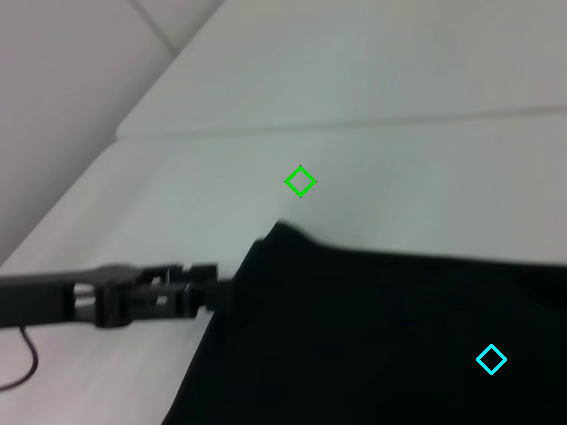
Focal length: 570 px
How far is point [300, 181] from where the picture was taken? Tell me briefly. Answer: Around 45.5 centimetres.
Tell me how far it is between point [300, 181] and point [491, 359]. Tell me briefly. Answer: Just about 22.9 centimetres.
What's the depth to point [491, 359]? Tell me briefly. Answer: Looks like 26.2 centimetres.
